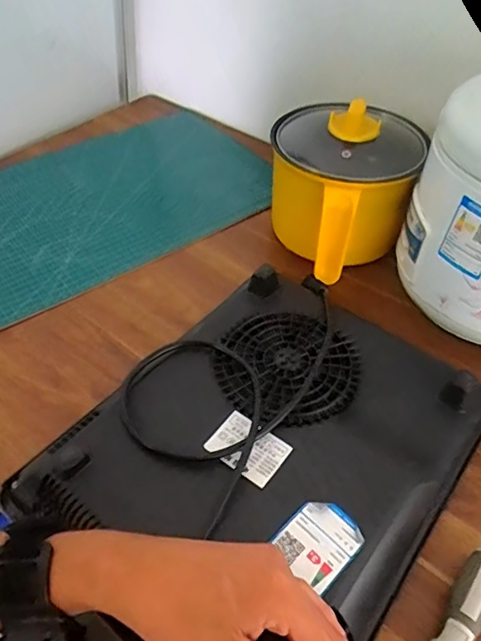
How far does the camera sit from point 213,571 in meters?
0.266

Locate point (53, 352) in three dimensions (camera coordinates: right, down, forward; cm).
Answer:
(-18.5, 3.1, 50.6)

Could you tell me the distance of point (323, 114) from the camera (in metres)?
0.580

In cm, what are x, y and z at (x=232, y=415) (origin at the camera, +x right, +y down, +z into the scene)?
(-0.6, 7.5, 40.3)

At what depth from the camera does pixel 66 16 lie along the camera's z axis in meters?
0.704

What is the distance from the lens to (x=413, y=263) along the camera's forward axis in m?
0.520

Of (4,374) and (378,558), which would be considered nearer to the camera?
(378,558)

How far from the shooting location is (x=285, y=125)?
580 mm

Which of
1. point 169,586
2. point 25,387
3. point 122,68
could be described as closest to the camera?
point 169,586

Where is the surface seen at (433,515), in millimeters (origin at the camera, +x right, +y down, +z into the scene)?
(147, 149, 390)

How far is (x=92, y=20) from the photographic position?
75.2 cm

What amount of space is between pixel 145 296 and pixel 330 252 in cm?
20.0

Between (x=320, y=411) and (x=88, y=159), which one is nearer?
(x=320, y=411)

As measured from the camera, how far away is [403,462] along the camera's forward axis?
391 mm

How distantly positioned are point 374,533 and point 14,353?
375mm

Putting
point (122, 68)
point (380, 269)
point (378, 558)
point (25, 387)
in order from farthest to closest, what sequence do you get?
point (122, 68)
point (380, 269)
point (25, 387)
point (378, 558)

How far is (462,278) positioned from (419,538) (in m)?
0.232

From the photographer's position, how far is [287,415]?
400 millimetres

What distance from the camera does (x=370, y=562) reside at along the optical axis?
0.337m

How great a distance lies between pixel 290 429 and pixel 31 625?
20.9cm

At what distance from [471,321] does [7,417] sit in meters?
0.440

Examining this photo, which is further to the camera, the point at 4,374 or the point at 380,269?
the point at 380,269

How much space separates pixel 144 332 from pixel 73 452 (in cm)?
18.0
